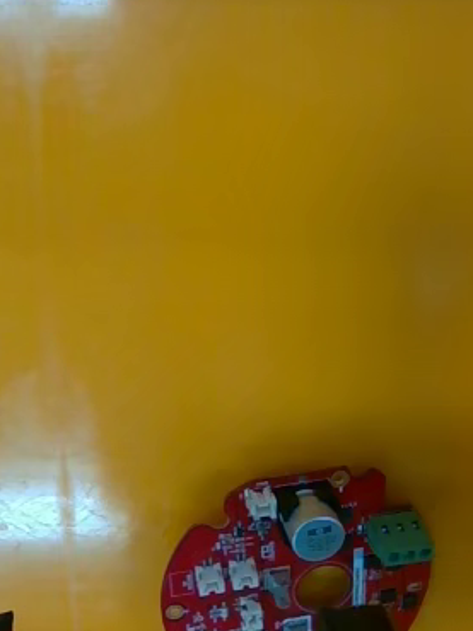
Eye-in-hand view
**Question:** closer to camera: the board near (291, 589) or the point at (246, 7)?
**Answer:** the point at (246, 7)

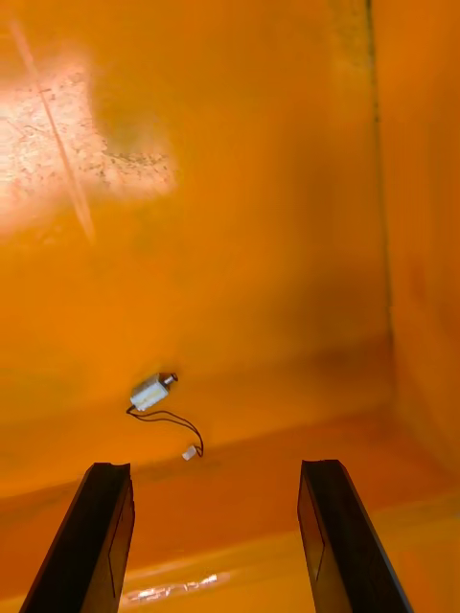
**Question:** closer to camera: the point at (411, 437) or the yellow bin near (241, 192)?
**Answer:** the yellow bin near (241, 192)

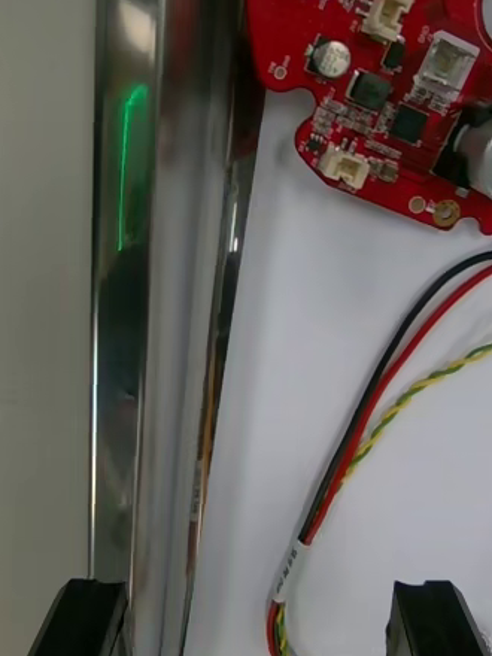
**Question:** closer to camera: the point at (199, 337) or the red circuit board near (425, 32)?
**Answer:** the red circuit board near (425, 32)

